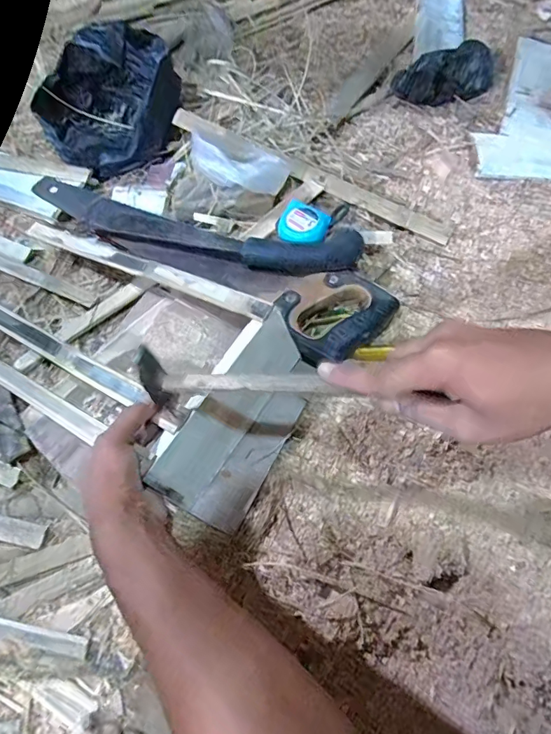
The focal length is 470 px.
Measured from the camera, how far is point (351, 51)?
0.81m

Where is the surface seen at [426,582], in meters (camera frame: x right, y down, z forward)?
(0.136, 0.195, 0.419)

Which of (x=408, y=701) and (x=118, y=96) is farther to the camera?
(x=118, y=96)

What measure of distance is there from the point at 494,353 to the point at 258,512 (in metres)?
0.28

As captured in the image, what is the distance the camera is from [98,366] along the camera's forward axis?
457mm

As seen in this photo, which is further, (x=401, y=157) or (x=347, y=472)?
(x=401, y=157)

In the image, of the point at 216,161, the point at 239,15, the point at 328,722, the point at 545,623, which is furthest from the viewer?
the point at 239,15

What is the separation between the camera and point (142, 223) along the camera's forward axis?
1.927ft

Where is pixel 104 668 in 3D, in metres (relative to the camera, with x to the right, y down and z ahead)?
(-0.154, 0.272, 0.419)

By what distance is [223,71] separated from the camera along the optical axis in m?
0.70

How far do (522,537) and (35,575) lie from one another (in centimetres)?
48.1

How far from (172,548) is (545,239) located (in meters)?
0.59

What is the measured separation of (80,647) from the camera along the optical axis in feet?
1.40

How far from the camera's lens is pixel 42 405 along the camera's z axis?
45.3 centimetres

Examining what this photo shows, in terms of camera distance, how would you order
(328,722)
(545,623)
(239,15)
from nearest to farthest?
(328,722), (545,623), (239,15)

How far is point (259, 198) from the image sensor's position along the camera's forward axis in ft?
1.90

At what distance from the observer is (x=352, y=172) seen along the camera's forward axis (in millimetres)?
655

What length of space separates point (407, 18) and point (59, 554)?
103.4cm

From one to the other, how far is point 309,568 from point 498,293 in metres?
0.41

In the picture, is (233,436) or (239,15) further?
(239,15)

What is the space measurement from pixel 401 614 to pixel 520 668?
11.1cm

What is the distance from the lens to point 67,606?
443 millimetres

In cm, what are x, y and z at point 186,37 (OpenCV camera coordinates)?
(-15.0, -55.2, 77.9)
